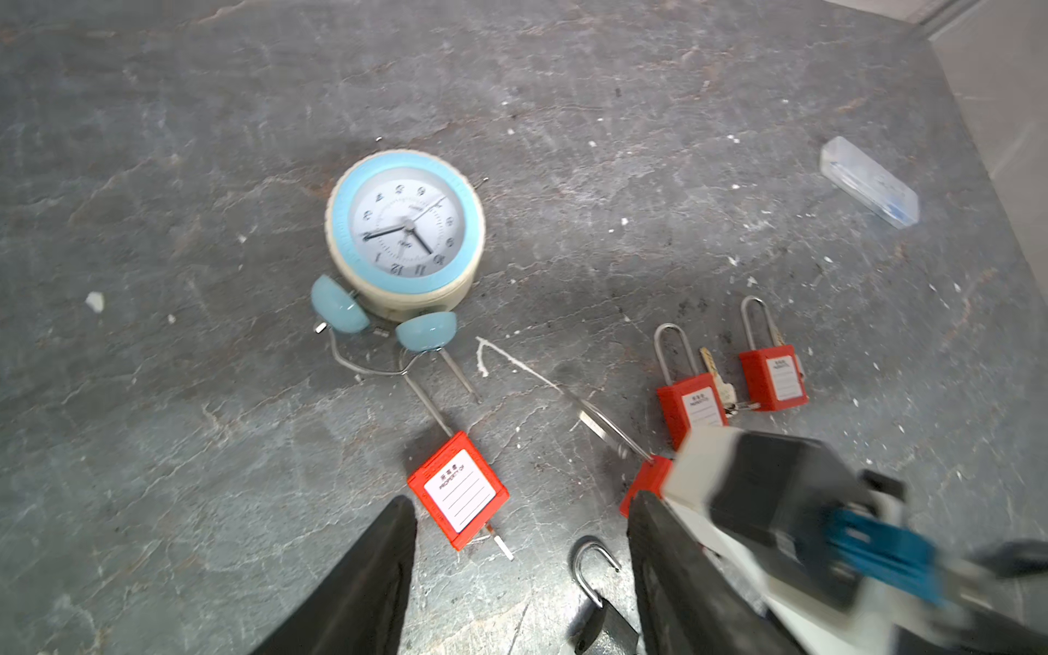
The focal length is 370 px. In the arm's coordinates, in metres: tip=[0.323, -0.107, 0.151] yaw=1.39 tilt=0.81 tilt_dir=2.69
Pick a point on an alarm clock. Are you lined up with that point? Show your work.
Alarm clock: pixel (405, 212)
Spot straight below the gripper: (460, 476)
Gap right in the picture ≈ -0.041 m
Gap up in the picture ≈ 0.128 m
Picture right, in the arm's axes = (cos(yaw), sin(yaw)) = (cos(1.39), sin(1.39)) = (0.180, 0.984)
Picture up, in the arm's axes = (-sin(yaw), cos(yaw)) = (-0.984, 0.180)
Move = gap right × picture right + gap up × picture up = -0.041 × (0.180, 0.984) + 0.128 × (-0.984, 0.180) = (-0.133, -0.017) m
Target = tip + move = (0.323, -0.107) + (-0.133, -0.017) = (0.190, -0.124) m
Distance to move = √((-0.133)² + (-0.017)²) = 0.134 m
Lined up (within 0.02 m)? 0.134 ≥ 0.02, so no
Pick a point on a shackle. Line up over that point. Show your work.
Shackle: pixel (587, 544)
Spot straight below the gripper: (460, 476)
Gap right in the picture ≈ 0.085 m
Gap up in the picture ≈ -0.042 m
Picture right, in the arm's axes = (cos(yaw), sin(yaw)) = (cos(1.39), sin(1.39)) = (0.180, 0.984)
Picture up, in the arm's axes = (-sin(yaw), cos(yaw)) = (-0.984, 0.180)
Move = gap right × picture right + gap up × picture up = 0.085 × (0.180, 0.984) + (-0.042) × (-0.984, 0.180) = (0.057, 0.076) m
Target = tip + move = (0.323, -0.107) + (0.057, 0.076) = (0.380, -0.031) m
Distance to move = √(0.057² + 0.076²) = 0.095 m
Already lined up (within 0.02 m)? 0.095 ≥ 0.02, so no
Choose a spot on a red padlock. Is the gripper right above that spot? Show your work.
Red padlock: pixel (689, 399)
Spot straight below the gripper: (460, 476)
Gap right in the picture ≈ 0.158 m
Gap up in the picture ≈ 0.042 m
Picture right, in the arm's axes = (cos(yaw), sin(yaw)) = (cos(1.39), sin(1.39)) = (0.180, 0.984)
Picture up, in the arm's axes = (-sin(yaw), cos(yaw)) = (-0.984, 0.180)
Move = gap right × picture right + gap up × picture up = 0.158 × (0.180, 0.984) + 0.042 × (-0.984, 0.180) = (-0.013, 0.163) m
Target = tip + move = (0.323, -0.107) + (-0.013, 0.163) = (0.310, 0.056) m
Distance to move = √((-0.013)² + 0.163²) = 0.164 m
Lined up (within 0.02 m)? 0.164 ≥ 0.02, so no
